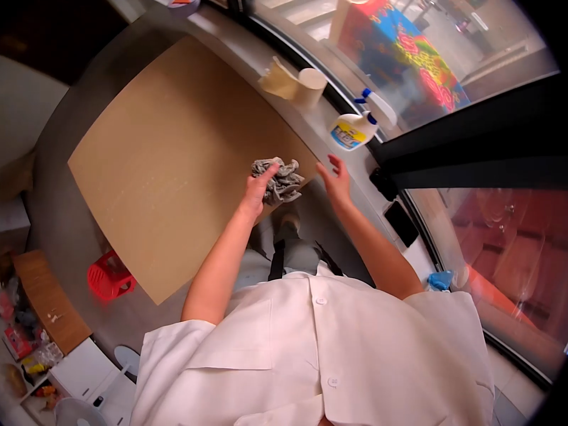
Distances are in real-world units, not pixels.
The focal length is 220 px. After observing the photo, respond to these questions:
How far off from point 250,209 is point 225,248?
9.8 cm

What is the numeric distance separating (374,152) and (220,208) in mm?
566

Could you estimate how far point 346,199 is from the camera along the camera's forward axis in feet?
1.458

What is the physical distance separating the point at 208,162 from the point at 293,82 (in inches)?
16.50

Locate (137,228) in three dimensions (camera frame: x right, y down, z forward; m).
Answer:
(-0.598, 0.062, 0.751)

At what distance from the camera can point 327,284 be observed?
27.2cm

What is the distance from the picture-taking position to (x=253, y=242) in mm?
1268

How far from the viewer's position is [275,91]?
1.813 feet

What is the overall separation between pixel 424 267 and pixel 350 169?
1.481 ft

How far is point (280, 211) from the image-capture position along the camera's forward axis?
1.365 metres

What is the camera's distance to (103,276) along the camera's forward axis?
93.4 centimetres

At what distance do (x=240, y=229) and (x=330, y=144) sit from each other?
39.2 centimetres

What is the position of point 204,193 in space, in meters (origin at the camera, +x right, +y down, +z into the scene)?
(-0.292, -0.075, 0.762)

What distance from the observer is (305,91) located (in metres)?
0.519

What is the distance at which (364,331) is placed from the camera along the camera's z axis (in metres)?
0.190

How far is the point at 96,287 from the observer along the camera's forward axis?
0.952 m

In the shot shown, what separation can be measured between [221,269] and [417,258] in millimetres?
654

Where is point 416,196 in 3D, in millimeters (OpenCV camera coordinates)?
(448, -58, 637)
